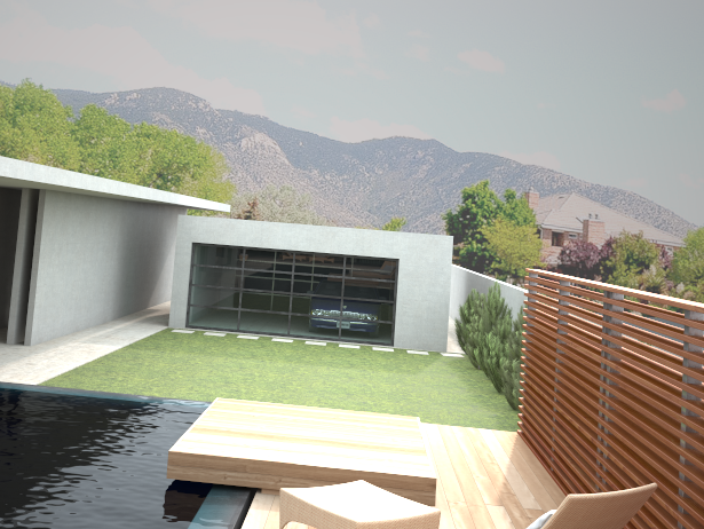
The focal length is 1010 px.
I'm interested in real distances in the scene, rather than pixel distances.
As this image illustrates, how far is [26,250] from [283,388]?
617 centimetres

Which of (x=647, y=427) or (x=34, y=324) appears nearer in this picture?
(x=647, y=427)

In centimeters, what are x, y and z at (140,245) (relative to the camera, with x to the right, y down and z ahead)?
(-587, -50, 2788)

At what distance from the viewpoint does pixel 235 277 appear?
25269 millimetres

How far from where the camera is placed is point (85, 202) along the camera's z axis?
2192 centimetres

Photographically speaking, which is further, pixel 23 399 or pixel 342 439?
pixel 23 399

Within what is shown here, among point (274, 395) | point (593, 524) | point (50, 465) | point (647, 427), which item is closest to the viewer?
point (593, 524)

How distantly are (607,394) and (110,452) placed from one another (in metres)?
4.03

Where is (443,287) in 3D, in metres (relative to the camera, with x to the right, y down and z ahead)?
(2.19, 0.53, 25.06)

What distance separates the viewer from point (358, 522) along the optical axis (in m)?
6.27

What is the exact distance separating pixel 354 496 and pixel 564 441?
2.77 metres

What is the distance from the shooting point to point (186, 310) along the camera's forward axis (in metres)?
25.2

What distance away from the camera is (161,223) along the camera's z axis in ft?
100

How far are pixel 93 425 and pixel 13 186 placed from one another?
996cm

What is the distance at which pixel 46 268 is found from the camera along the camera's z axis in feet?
64.5

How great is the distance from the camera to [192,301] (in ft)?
83.0

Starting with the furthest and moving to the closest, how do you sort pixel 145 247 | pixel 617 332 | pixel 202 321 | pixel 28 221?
pixel 145 247
pixel 202 321
pixel 28 221
pixel 617 332

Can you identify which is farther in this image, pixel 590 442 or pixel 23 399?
pixel 23 399

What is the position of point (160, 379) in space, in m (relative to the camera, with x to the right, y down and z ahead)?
(-3.12, 1.86, 16.70)

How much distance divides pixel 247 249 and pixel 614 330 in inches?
726

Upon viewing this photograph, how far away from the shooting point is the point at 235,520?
23.2 feet

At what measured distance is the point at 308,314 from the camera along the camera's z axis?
25.3 m

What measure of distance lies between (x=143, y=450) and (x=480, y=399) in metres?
9.84
